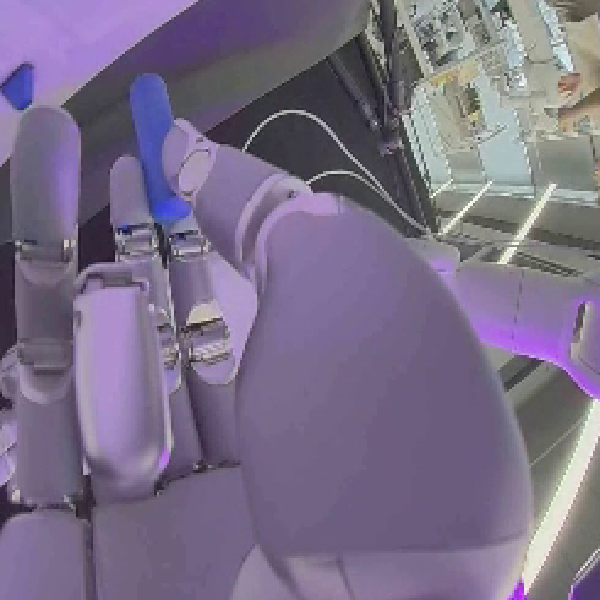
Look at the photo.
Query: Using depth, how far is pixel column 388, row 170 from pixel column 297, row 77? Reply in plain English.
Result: They're about 9.9 inches apart.
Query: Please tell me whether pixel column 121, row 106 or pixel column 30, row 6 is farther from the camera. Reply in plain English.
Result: It would be pixel column 121, row 106.
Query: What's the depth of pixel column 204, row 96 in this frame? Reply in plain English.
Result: 16.5 inches, roughly.
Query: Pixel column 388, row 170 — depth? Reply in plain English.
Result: Looks like 27.1 inches.
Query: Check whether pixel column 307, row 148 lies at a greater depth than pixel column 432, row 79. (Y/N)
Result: N
